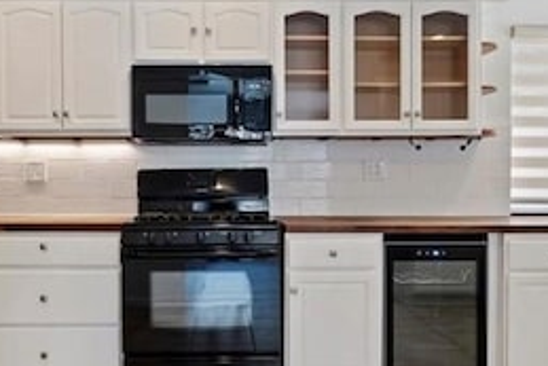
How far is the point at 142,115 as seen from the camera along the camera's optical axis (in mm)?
3211

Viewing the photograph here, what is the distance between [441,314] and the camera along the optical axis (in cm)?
307

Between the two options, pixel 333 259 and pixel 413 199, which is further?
pixel 413 199

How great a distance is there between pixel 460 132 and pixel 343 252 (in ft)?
3.22

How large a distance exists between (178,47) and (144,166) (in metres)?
0.71

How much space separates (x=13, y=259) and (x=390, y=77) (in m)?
2.15

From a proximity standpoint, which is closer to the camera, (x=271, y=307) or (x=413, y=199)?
(x=271, y=307)

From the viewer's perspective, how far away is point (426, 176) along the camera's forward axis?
12.1ft

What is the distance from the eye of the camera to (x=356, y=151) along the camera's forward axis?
11.9ft

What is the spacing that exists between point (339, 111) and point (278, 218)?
66 cm

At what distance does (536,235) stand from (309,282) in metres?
1.09

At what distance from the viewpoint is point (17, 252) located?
2.92 meters

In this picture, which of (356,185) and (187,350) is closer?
(187,350)

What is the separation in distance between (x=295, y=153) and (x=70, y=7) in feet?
4.75

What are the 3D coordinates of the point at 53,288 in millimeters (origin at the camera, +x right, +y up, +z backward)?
(-1062, -507, -2940)

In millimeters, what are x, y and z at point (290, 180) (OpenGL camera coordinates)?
(86, 14, -3595)

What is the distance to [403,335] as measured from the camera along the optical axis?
3057 mm

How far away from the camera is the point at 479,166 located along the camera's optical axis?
147 inches

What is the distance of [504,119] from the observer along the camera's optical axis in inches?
148

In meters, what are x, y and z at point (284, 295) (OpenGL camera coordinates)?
(0.04, -0.53, -3.00)

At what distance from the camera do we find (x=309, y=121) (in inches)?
133
